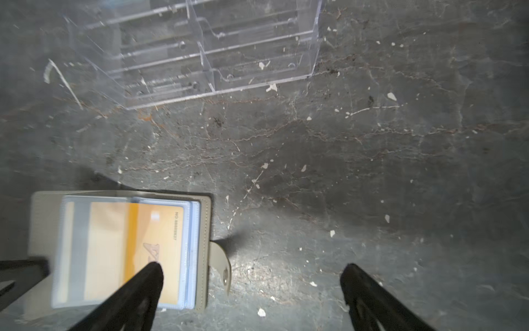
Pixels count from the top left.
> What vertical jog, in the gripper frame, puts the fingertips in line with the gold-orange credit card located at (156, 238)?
The TCP, moving up or down in the gripper frame to center on the gold-orange credit card located at (156, 238), needs to go 5.4 centimetres down.
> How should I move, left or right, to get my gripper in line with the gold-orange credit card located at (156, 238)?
The gold-orange credit card located at (156, 238) is positioned to the gripper's left.
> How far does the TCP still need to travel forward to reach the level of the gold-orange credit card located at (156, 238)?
The fingertips would draw level with the gold-orange credit card located at (156, 238) after a forward move of 7.1 centimetres.
